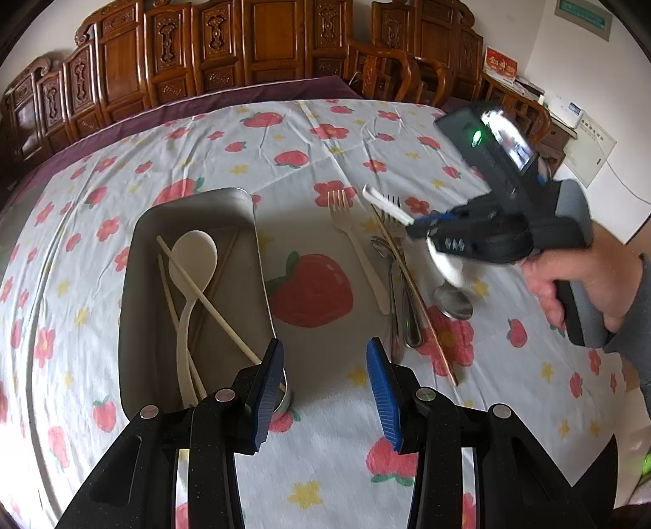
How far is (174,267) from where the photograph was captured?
0.22 m

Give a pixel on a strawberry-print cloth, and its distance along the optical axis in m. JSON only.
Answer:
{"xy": [309, 459], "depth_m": 0.156}

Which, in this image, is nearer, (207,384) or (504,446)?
(504,446)

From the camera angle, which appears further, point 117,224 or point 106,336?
point 117,224

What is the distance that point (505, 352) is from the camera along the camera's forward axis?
0.21 meters

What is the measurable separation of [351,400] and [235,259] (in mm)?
172

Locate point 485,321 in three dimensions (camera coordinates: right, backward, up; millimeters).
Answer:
(170, -234, -58)

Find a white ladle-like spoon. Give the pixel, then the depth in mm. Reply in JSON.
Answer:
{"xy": [195, 263], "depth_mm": 221}

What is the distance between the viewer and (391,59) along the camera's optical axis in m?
0.65

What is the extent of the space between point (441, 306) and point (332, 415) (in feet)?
0.46

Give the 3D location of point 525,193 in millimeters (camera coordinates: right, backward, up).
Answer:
(118, -117, 44)

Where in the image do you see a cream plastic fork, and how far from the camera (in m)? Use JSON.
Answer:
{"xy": [360, 255], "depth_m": 0.268}

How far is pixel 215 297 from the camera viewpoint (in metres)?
0.23

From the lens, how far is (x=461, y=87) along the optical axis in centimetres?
108.5

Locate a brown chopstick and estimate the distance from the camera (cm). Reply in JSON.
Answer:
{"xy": [416, 297], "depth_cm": 24.5}

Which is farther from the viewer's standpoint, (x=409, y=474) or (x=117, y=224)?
(x=117, y=224)

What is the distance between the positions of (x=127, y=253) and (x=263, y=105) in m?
0.43

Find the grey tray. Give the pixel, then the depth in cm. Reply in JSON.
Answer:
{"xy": [253, 255], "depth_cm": 25.8}

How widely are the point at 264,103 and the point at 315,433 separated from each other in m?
0.60

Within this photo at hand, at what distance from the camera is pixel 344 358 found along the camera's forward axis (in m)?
0.21

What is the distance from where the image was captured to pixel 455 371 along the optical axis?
204 millimetres

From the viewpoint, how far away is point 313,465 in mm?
153

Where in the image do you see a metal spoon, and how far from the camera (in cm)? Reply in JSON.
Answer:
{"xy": [452, 304], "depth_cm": 22.9}
